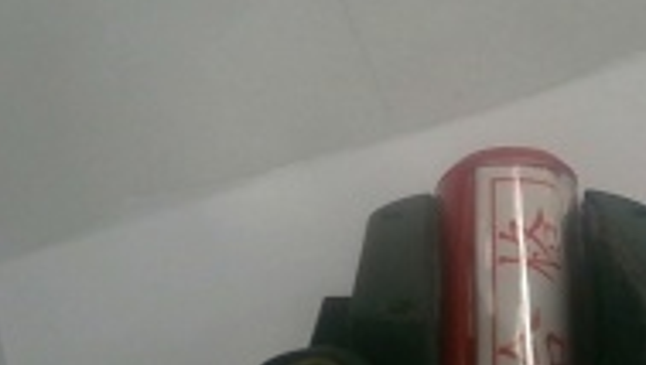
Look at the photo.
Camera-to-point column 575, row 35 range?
approx. 0.164 metres
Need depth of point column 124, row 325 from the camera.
approx. 0.149 metres
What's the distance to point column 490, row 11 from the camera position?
approx. 0.169 metres
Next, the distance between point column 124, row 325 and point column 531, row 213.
approx. 0.090 metres
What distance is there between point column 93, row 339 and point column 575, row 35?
approx. 0.120 metres
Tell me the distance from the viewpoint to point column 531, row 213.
approx. 0.091 metres
